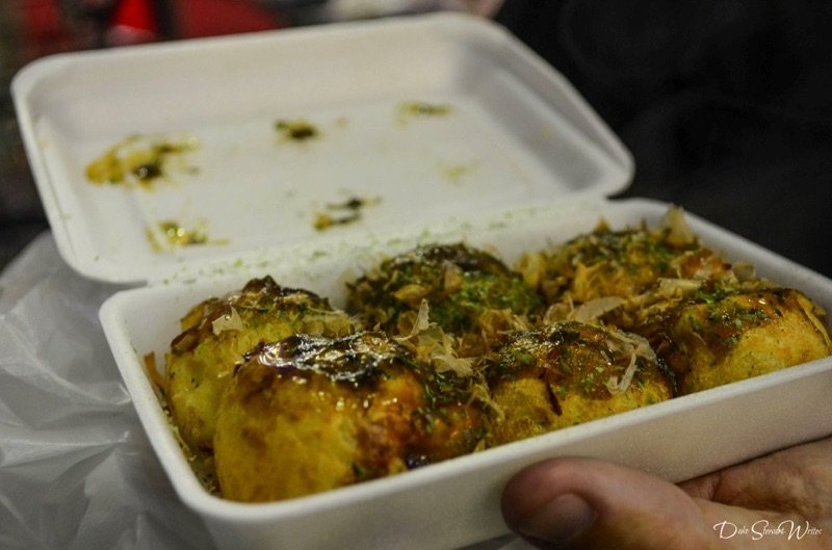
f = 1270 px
Q1. Of the takoyaki ball at (335, 416) and the container lid, which lies nearer to the camera?
A1. takoyaki ball

Q2. What's the z-distance of the spot at pixel (230, 232) from the camera in inches? No need to be exact.
A2. 14

Q3. distance from camera to the spot at pixel (95, 129) in inches? No need to be exact.
A3. 15

Q4. Give the depth of the spot at pixel (620, 44) relative to the camera. Answer in inches. No need to be exact.
A4. 18

Q5. Distance of the spot at pixel (316, 2) from the lens in inches? No need to be exact.
A5. 20

Q6. How far apart, point to point, are the container lid at (300, 137) and the takoyaki ball at (335, 416) in inches? No need to be exact.
A6. 7

